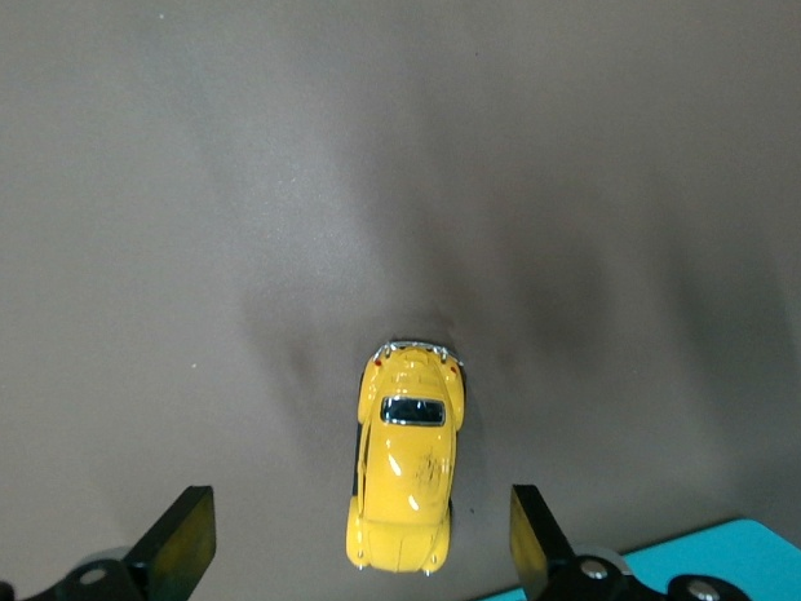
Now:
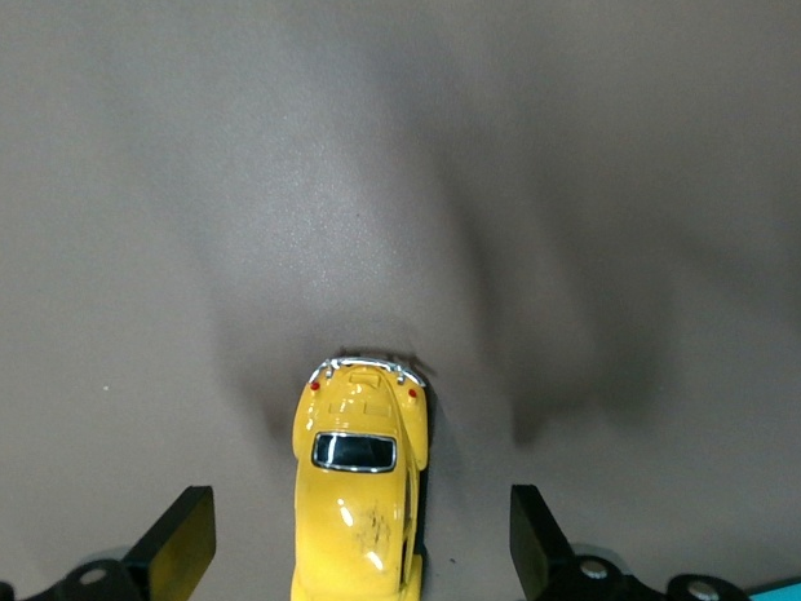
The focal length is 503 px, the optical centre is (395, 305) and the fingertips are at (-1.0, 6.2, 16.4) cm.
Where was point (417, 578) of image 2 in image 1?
[447, 521]
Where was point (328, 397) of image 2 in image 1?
[389, 371]
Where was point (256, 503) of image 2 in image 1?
[317, 458]
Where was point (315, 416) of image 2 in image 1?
[379, 385]
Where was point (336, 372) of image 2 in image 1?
[393, 353]
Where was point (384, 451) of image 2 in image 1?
[436, 410]
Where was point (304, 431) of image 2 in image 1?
[370, 395]
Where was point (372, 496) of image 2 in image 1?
[428, 443]
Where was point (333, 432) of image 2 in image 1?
[396, 396]
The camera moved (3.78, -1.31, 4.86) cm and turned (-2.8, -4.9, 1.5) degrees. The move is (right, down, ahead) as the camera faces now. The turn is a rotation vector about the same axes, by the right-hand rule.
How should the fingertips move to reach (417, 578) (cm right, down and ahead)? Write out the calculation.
Match in image 1: (447, 521)
Lens distortion: small
With the camera's turn undone = (447, 521) rotated by (2.8, 4.9, -1.5) degrees = (495, 493)
Parallax in y = 493 - 578 = -85 px
Pixels from centre = 493 - 305 = 188 px
Depth = (focal length * move down - pixels from centre * move ahead) / parallax = (503 * (-1.31) - 188 * 4.86) / (-85) = (-658.93 - 913.68) / (-85) = -1572.61 / (-85) = 18.5 cm
Right of the camera = (x - centre x) * depth / focal length = (417 - 395) * 18.5 / 503 = 0.8 cm
Down from the camera = (y - centre y) * depth / focal length = (578 - 305) * 18.5 / 503 = 10.0 cm
Offset = (right, down, depth) - fingertips = (0.8, 10.0, 18.5) - (-1.0, 6.2, 16.4) = (1.8, 3.8, 2.1) cm
Is that point where the fingertips would close? no
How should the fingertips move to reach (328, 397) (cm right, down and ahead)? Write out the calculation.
Match in image 1: (389, 371)
Lens distortion: small
With the camera's turn undone = (389, 371) rotated by (2.8, 4.9, -1.5) degrees = (433, 346)
Parallax in x = 433 - 328 = 105 px
Pixels from centre = 433 - 395 = 38 px
Depth = (focal length * move right - pixels from centre * move ahead) / parallax = (503 * 3.78 - 38 * 4.86) / 105 = (1901.34 - 184.68) / 105 = 1716.66 / 105 = 16.3 cm
Right of the camera = (x - centre x) * depth / focal length = (328 - 395) * 16.3 / 503 = -2.2 cm
Down from the camera = (y - centre y) * depth / focal length = (397 - 305) * 16.3 / 503 = 3.0 cm
Offset = (right, down, depth) - fingertips = (-2.2, 3.0, 16.3) - (-1.0, 6.2, 16.4) = (-1.2, -3.2, -0.1) cm
Is that point where the fingertips would close? no
